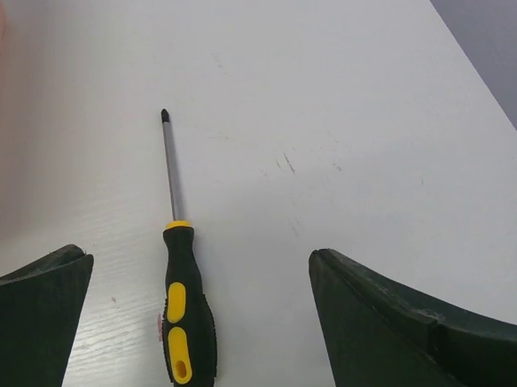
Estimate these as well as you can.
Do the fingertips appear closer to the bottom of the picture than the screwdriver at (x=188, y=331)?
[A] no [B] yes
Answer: A
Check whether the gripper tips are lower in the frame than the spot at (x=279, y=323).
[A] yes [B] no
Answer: B
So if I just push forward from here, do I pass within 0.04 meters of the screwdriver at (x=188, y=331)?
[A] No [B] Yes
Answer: A
